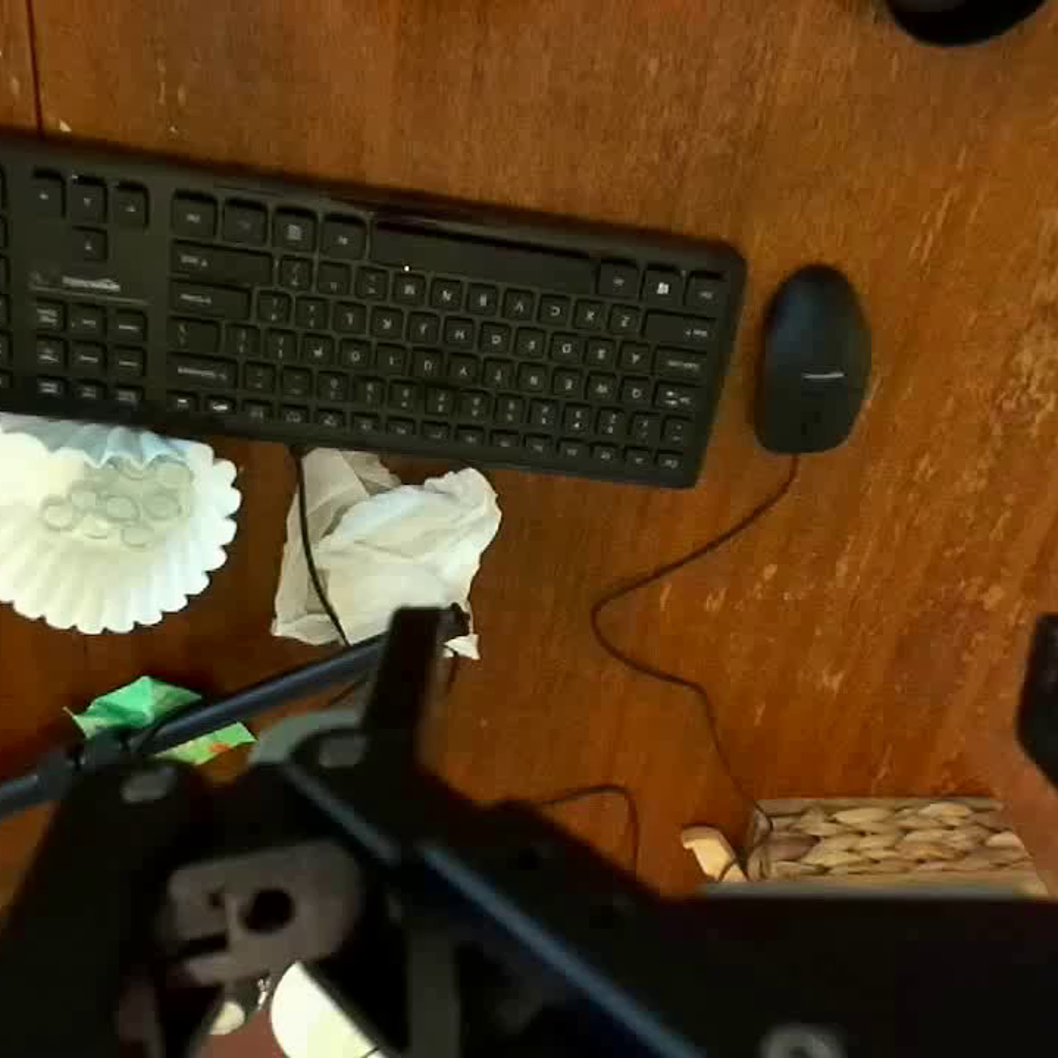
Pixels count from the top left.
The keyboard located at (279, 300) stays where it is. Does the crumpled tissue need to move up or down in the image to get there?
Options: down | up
up
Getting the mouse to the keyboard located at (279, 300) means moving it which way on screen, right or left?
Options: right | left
left
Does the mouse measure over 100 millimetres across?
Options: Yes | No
No
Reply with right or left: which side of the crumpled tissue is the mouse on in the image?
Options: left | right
right
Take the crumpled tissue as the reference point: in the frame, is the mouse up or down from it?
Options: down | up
up
